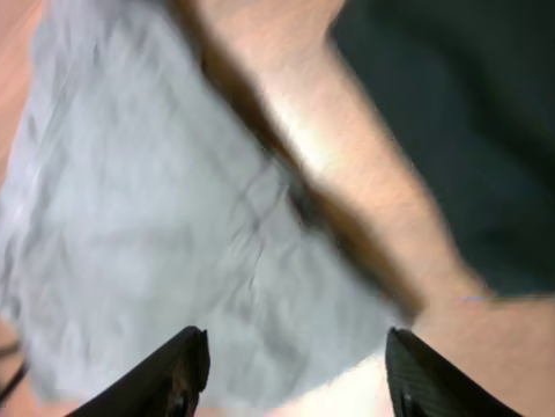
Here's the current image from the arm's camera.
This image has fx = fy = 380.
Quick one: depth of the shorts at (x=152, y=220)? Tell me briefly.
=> In camera coordinates, the shorts at (x=152, y=220) has a depth of 30 centimeters.
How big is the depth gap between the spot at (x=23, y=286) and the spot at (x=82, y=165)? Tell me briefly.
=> The range offset of the spot at (x=23, y=286) beyond the spot at (x=82, y=165) is 15 centimeters.
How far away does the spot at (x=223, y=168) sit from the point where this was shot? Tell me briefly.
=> The camera is separated from the spot at (x=223, y=168) by 24 centimeters.
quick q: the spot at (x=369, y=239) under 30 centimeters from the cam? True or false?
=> True.
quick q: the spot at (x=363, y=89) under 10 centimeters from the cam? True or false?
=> False.
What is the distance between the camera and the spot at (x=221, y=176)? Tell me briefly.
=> Along the camera's viewing axis, the spot at (x=221, y=176) is 24 centimeters out.
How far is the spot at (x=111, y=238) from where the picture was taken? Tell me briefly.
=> The depth of the spot at (x=111, y=238) is 34 centimeters.
